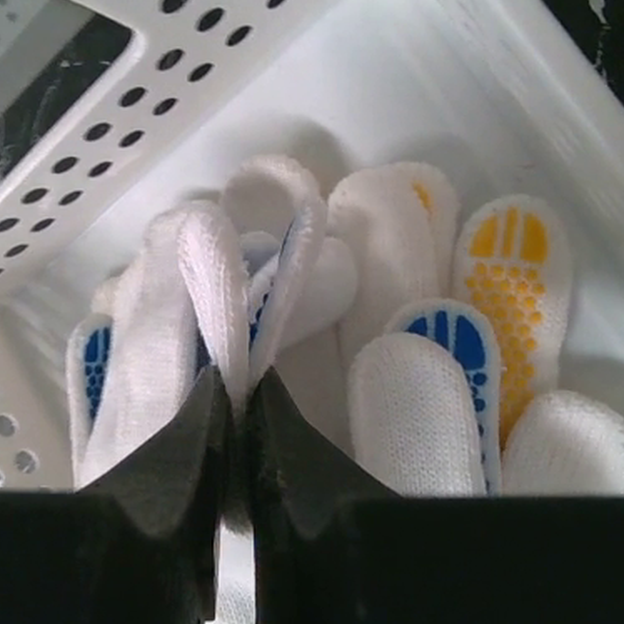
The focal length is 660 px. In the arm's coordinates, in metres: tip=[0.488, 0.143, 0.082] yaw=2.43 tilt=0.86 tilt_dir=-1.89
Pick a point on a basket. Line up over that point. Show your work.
Basket: at (344, 29)
Spot straight below the gripper: (285, 360)
Gap right in the picture ≈ 0.007 m
Gap up in the picture ≈ 0.091 m
Picture right, in the arm's axes = (cos(yaw), sin(yaw)) = (cos(2.43), sin(2.43)) = (-0.757, 0.653)
Picture up, in the arm's axes = (-sin(yaw), cos(yaw)) = (-0.653, -0.757)
Move = gap right × picture right + gap up × picture up = 0.007 × (-0.757, 0.653) + 0.091 × (-0.653, -0.757) = (-0.065, -0.064) m
New position = tip + move = (0.488, 0.143) + (-0.065, -0.064) = (0.423, 0.079) m
Distance to move = √((-0.065)² + (-0.064)²) = 0.091 m
Already lined up (within 0.02 m)? 0.091 ≥ 0.02, so no
